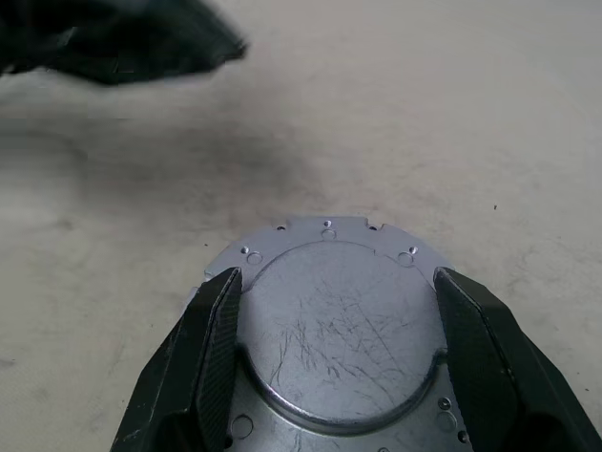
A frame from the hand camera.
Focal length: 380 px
- The spot at pixel (360,370) nearer to the lens than the spot at pixel (539,337)?
= yes
- The spot at pixel (578,288) nearer to the lens than the spot at pixel (354,352)?
= no
- The spot at pixel (146,330) nearer to the lens than the spot at pixel (192,203)?
= yes
- How far from the camera would you say the spot at pixel (480,256) is (centimetres)? Leave out the unit.
= 13.6
- What's the 3D distance the spot at pixel (192,203) to the spot at pixel (354,352) (centimetres)? Leave out the unit.
= 9.0
- Work out how far the spot at pixel (146,330) is from the spot at pixel (578,288). (Unit: centimetres) Leave out the unit.
= 14.4
- Tell me how far it is between the spot at pixel (480,256) and the spot at pixel (539,337). (Unit: centimetres) Leave out the unit.
= 3.2
